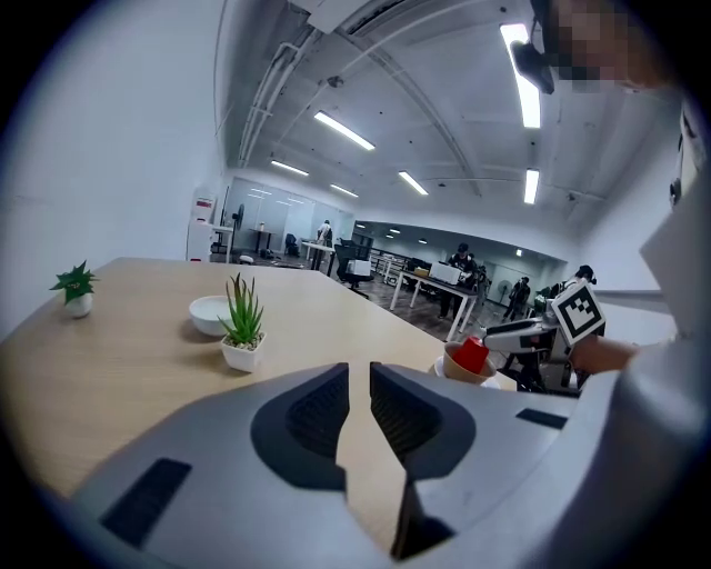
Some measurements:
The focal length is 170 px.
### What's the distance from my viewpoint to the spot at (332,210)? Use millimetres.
5765 millimetres.

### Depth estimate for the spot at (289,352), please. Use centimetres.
26.7 centimetres.

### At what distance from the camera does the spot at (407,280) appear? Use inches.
202.5 inches.

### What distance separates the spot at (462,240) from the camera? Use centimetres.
466.2 centimetres.

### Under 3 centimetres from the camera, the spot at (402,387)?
No.

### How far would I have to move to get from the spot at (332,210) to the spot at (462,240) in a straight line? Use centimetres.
452.5 centimetres.

